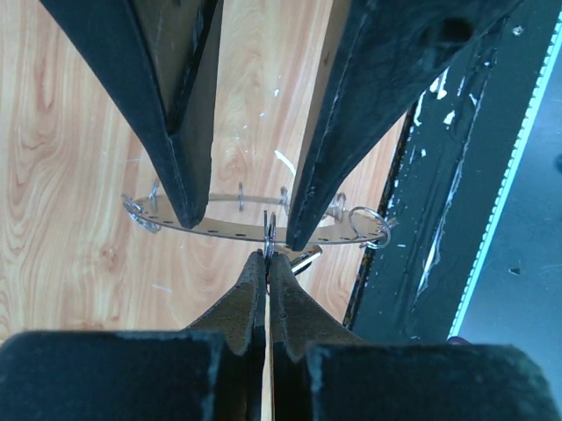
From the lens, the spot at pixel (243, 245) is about 418 mm away.
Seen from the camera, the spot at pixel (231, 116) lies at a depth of 388 mm.
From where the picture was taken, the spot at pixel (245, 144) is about 395 mm away.
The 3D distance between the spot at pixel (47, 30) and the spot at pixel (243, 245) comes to 286 mm.
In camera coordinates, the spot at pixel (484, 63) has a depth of 396 mm.
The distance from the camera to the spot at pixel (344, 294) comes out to 440 mm.
